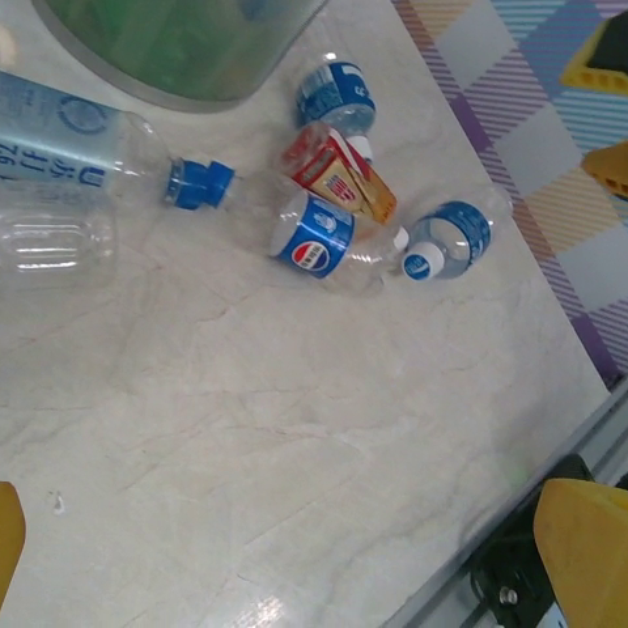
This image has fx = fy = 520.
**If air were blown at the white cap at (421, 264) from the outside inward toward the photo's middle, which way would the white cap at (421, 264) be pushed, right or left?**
left

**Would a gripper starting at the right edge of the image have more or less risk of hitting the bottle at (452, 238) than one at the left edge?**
more

